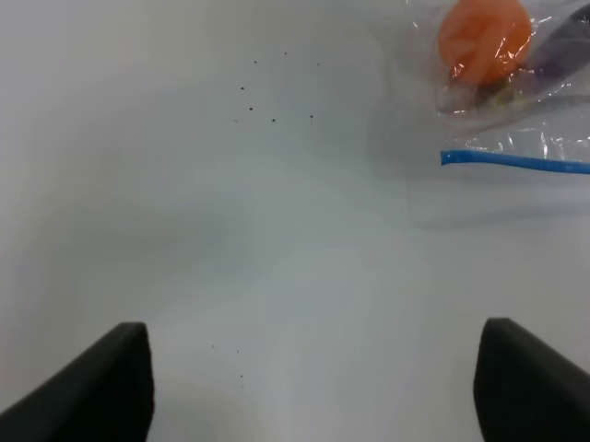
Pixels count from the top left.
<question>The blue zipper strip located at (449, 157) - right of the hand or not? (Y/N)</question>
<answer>Y</answer>
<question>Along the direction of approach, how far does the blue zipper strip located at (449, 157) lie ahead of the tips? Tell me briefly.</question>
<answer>36.1 cm ahead.</answer>
